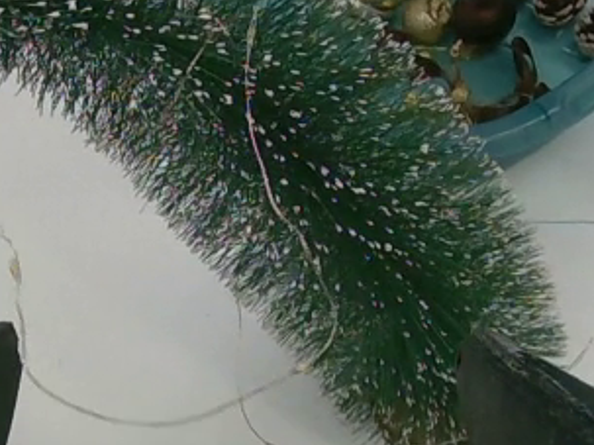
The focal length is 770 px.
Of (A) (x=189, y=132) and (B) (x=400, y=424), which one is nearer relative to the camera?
(A) (x=189, y=132)

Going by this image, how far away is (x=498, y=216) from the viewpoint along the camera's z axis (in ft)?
0.972

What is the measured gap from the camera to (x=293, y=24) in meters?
0.214

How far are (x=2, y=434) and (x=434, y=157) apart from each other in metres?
0.164

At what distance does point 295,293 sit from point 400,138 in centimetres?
6.5

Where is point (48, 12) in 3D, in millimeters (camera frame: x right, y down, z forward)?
(-57, -48, 173)

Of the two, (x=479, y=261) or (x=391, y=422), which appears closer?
(x=479, y=261)

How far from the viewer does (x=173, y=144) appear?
8.56 inches

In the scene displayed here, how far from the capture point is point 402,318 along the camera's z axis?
277 mm

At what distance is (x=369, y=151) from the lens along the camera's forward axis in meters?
0.232

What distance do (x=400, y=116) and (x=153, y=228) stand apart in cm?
37.3

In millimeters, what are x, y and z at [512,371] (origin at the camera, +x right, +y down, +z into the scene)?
(33, 23, 122)

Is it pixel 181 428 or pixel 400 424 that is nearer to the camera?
pixel 400 424

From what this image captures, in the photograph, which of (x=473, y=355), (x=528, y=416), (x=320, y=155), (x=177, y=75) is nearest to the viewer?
(x=528, y=416)

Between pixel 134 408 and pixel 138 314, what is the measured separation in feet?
0.235

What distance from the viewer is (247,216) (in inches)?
9.30

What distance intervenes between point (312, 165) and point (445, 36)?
1.395 feet

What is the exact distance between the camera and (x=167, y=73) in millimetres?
196

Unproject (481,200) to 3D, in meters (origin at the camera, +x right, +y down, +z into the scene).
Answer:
(0.066, -0.008, 0.283)

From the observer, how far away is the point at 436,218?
10.19 inches

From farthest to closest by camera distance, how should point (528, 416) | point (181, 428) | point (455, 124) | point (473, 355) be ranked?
point (181, 428)
point (455, 124)
point (473, 355)
point (528, 416)

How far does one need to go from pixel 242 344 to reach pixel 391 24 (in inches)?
11.14

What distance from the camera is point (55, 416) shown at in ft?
1.667
